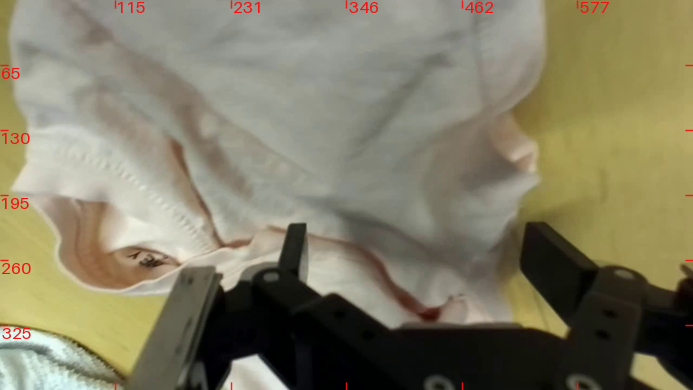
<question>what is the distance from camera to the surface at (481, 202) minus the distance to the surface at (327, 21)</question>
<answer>30 millimetres behind.</answer>
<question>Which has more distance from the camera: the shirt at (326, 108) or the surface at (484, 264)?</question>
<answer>That's the surface at (484, 264).</answer>
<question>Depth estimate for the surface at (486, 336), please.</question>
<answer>About 93 millimetres from the camera.</answer>
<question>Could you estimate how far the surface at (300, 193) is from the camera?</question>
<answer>Maybe 178 millimetres.</answer>
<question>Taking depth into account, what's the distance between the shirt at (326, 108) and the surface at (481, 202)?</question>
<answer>74 millimetres</answer>
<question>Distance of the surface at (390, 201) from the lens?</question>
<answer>Looks like 173 millimetres.</answer>
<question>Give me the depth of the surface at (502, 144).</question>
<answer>It's about 156 millimetres away.</answer>
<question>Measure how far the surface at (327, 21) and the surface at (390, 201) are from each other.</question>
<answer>They're about 77 millimetres apart.</answer>
